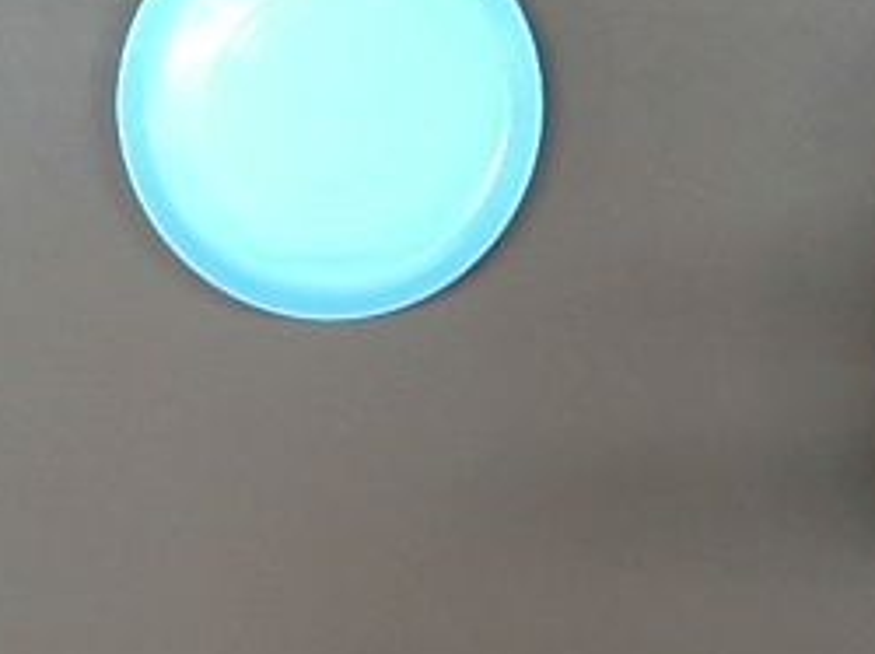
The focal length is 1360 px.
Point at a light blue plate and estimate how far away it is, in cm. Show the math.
Pixel: (334, 99)
Edges: (120, 104), (540, 104)
Apparent size = 540 - 120 = 420 px
Actual size ~ 18.4 cm
Distance from the camera = focal length * actual size / apparent size = 1360 * 18.4 / 420 = 59.6 cm
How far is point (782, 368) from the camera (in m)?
0.627
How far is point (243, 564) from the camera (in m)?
0.645
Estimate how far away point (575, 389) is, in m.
0.630
